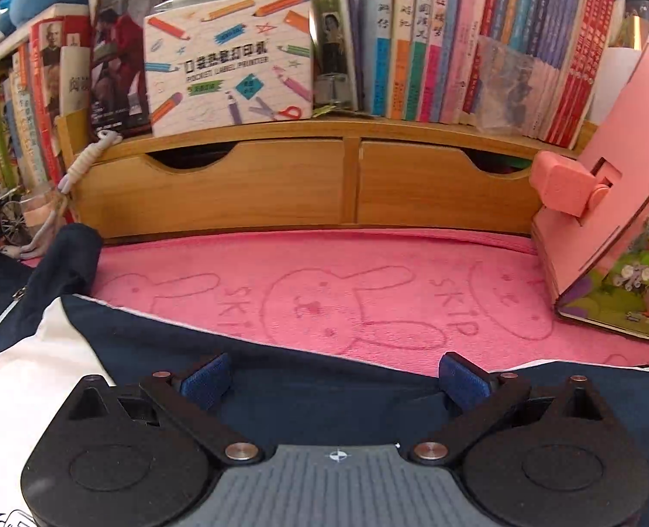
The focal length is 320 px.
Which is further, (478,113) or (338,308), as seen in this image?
(478,113)

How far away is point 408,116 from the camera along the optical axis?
0.232 meters

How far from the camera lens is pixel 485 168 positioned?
0.234m

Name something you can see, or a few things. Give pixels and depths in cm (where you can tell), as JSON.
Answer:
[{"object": "wooden shelf", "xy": [288, 186], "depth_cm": 23.8}, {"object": "label-printer box", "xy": [228, 61], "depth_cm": 18.4}, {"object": "white panel", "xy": [34, 371]}, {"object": "pink book stand", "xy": [611, 207], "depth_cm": 14.6}, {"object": "sleeve", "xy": [68, 263], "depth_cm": 17.1}, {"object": "towel", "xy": [374, 293], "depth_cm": 20.5}]

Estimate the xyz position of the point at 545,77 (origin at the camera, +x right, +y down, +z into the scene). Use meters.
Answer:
(0.201, -0.177, 0.216)

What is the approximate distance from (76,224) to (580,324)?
1.190 feet

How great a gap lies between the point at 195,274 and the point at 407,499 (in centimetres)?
20.8

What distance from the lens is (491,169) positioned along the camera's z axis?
23.4 cm

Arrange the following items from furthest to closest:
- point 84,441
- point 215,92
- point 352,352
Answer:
point 215,92 → point 352,352 → point 84,441

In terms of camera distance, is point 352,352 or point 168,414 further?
point 352,352

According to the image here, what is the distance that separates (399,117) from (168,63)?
17.6 centimetres

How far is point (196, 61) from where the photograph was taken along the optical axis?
0.179 metres

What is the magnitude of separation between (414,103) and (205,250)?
0.197m

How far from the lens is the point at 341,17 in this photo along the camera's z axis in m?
0.200

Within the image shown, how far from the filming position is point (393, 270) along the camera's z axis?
0.734 feet

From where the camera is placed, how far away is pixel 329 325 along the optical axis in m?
0.185

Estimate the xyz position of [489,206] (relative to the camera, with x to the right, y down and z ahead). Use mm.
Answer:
(135, -49, 244)

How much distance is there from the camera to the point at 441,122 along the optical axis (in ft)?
0.781
